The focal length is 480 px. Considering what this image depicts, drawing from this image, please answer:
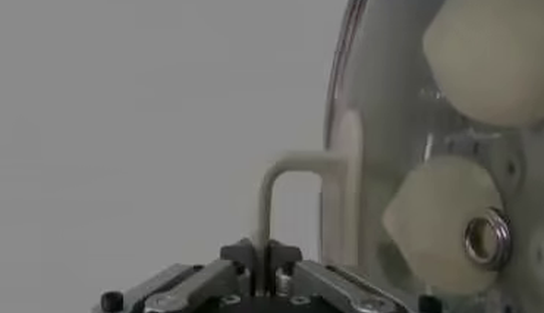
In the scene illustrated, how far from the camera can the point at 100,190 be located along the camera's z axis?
1.554 ft

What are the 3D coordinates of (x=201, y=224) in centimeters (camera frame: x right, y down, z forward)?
(-7.2, 6.8, 48.7)

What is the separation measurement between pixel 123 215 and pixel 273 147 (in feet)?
0.543

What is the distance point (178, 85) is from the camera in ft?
1.567

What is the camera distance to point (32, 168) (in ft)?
1.529

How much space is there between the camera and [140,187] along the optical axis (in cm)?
47.8

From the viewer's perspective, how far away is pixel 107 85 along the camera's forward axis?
0.469m

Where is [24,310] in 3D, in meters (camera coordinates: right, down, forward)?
(-0.254, 0.157, 0.477)

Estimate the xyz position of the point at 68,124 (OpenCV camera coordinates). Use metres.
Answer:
(-0.205, -0.032, 0.467)

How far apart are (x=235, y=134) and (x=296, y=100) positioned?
72 millimetres

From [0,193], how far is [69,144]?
8.6 cm

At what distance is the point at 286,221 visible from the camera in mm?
499

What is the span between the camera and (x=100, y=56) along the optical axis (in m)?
0.467

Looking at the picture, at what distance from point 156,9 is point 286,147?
0.628 feet

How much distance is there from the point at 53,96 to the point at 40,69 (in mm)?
30

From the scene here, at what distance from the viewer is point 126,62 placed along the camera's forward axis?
47.0cm

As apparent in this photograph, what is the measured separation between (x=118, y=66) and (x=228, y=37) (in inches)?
4.51

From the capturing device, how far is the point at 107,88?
0.469 metres
